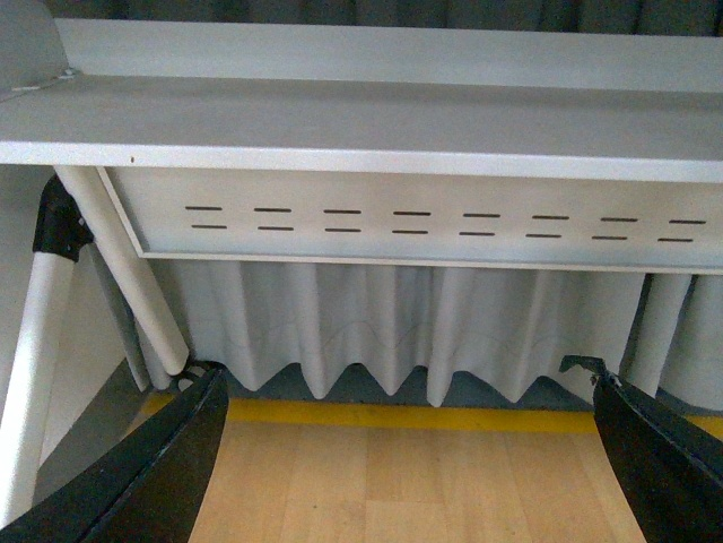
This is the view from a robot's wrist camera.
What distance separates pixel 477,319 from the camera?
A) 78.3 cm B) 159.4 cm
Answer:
A)
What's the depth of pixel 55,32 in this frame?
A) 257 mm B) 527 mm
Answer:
B)
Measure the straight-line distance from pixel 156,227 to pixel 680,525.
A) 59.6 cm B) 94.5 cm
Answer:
A)
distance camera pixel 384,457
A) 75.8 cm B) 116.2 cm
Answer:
A)
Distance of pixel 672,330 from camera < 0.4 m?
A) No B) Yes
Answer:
A)
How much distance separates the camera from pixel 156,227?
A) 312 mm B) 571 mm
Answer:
B)
